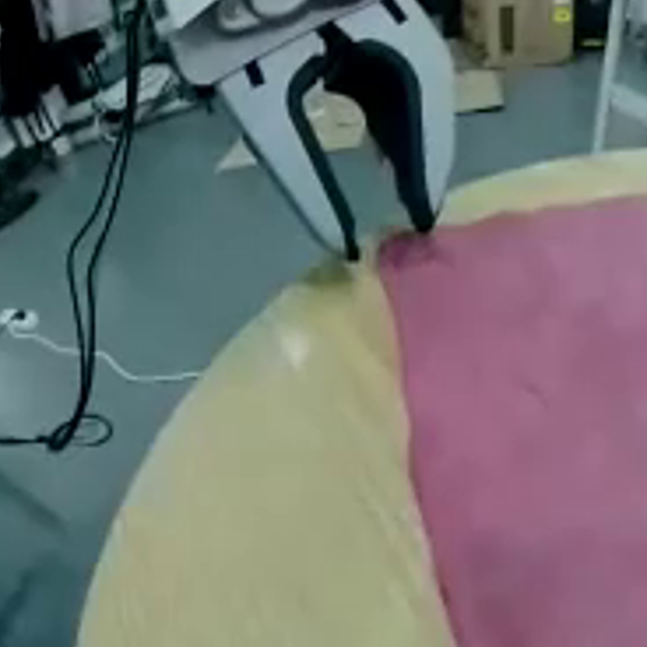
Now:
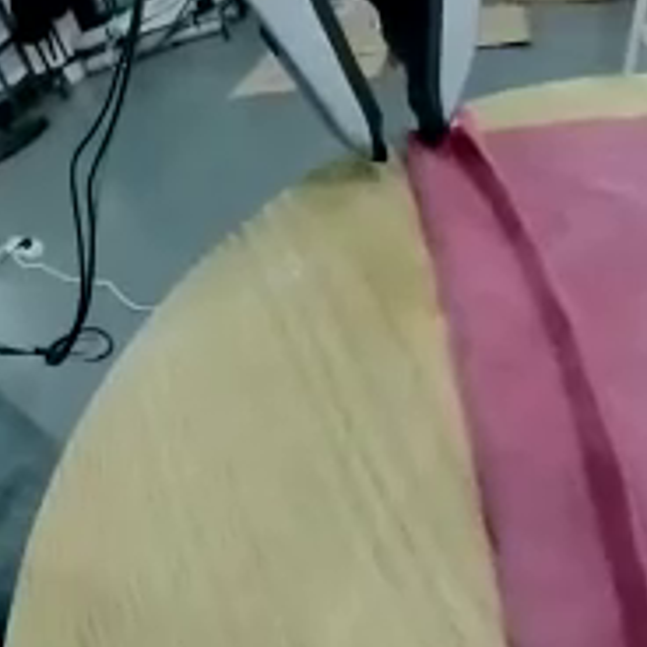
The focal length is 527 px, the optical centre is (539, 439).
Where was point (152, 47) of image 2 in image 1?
[139, 121]
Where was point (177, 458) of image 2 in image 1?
[214, 535]
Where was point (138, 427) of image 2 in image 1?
[174, 507]
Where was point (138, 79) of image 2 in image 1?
[132, 163]
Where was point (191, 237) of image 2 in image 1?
[186, 313]
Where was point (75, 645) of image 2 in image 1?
out of view
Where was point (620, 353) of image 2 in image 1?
[611, 419]
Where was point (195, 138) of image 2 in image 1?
[185, 216]
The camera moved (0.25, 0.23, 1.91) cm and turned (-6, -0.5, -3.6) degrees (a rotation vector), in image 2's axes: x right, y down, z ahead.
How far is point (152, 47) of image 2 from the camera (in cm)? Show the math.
Same point in image 1: (139, 121)
Lens distortion: too large to triangulate
Depth: about 215.9 cm
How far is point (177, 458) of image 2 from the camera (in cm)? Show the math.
Same point in image 1: (214, 535)
Lens distortion: too large to triangulate
Depth: about 14.6 cm
